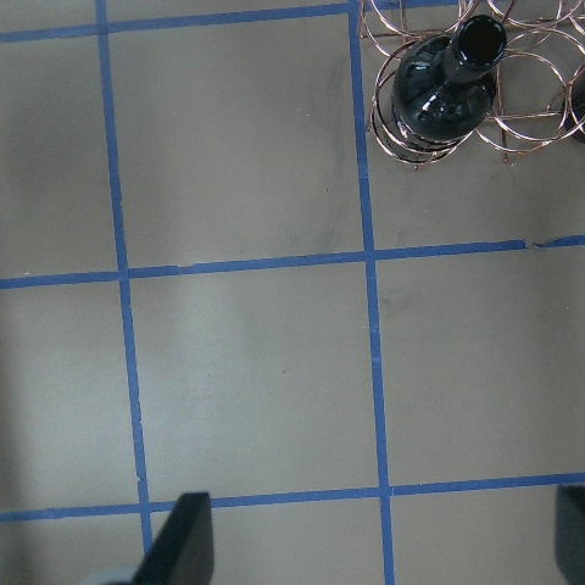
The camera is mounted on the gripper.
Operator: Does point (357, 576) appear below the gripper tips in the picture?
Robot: Yes.
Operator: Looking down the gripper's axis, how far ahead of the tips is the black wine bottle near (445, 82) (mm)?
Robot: 211 mm forward.
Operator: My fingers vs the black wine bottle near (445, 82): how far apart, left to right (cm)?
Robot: I'd say 5.5 cm right.
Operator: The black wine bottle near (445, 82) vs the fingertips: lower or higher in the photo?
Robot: In the photo, the black wine bottle near (445, 82) appears higher than the fingertips.
